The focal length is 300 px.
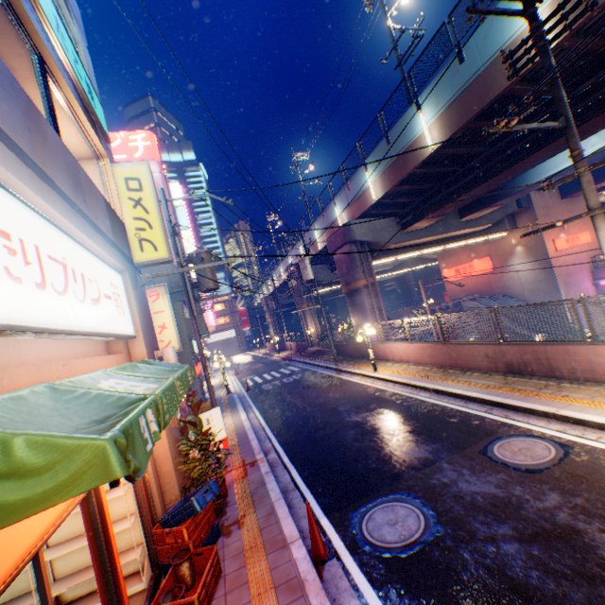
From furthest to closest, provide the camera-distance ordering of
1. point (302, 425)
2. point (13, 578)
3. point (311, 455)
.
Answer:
point (302, 425) > point (311, 455) > point (13, 578)

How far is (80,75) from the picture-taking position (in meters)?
5.92

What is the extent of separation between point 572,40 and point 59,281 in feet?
45.6

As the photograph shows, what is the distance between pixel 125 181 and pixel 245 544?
8.09 m

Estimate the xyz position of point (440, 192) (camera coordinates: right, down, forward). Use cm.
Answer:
(823, -659, 1809)

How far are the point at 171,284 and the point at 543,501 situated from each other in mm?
18666

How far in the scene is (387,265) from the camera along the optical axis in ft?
124

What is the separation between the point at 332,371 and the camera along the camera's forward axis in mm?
19484

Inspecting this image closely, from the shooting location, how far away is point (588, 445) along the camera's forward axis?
5.78 metres

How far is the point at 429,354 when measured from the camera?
1350 centimetres

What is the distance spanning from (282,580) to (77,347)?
4.43 m

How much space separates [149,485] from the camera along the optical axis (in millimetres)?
5422

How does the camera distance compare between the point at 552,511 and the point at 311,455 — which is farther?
the point at 311,455

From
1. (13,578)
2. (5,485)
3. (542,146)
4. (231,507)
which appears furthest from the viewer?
(542,146)

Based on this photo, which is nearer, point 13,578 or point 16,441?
point 16,441

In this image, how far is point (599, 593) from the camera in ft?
10.9

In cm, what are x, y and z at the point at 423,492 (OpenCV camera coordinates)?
(229, 358, 571)

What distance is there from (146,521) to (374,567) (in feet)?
12.6

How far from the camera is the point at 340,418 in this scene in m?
10.7

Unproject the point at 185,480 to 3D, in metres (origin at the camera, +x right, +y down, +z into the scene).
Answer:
(-2.61, 3.98, 6.76)

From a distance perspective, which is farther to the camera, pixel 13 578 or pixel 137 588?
pixel 137 588

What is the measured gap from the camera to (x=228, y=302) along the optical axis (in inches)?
2564

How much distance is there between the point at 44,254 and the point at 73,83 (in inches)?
177
